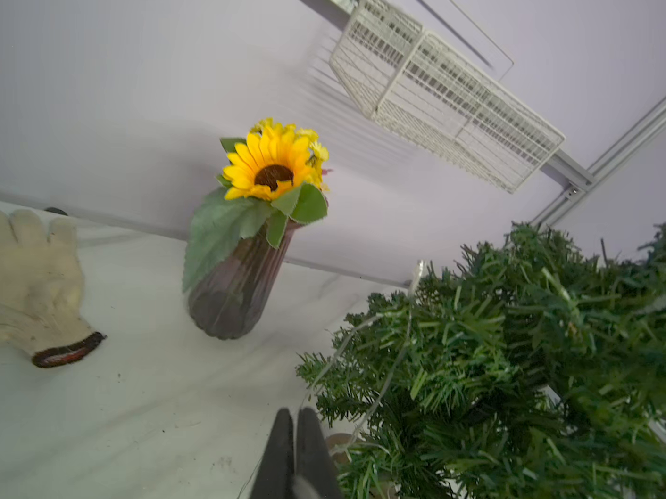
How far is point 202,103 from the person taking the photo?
1.346 ft

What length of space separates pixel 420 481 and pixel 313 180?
0.833 ft

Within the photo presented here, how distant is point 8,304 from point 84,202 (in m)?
0.192

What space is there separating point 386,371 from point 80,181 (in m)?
0.467

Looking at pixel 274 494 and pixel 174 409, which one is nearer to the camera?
pixel 274 494

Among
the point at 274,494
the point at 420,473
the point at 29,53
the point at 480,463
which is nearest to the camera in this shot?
the point at 274,494

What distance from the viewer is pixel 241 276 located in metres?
0.365

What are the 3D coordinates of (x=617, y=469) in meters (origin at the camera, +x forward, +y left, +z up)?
(0.171, -0.137, -0.100)

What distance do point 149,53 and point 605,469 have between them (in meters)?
0.505

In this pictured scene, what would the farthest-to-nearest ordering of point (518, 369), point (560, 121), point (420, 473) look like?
point (560, 121) > point (420, 473) > point (518, 369)

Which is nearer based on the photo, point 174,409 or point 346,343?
point 346,343

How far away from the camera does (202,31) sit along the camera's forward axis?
358mm

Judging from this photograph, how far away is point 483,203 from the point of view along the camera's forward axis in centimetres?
74.7

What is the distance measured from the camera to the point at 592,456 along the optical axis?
175 mm

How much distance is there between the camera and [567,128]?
0.671 metres

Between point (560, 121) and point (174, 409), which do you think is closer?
point (174, 409)

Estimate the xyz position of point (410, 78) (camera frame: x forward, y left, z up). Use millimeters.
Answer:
(483, -111, 238)

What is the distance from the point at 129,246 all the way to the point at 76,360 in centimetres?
17.3

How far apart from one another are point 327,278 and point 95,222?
1.329ft

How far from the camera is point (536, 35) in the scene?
1.673ft

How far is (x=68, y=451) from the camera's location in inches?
9.99

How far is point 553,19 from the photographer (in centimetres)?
50.2

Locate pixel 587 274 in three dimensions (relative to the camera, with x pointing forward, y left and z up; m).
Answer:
(0.212, -0.154, -0.014)
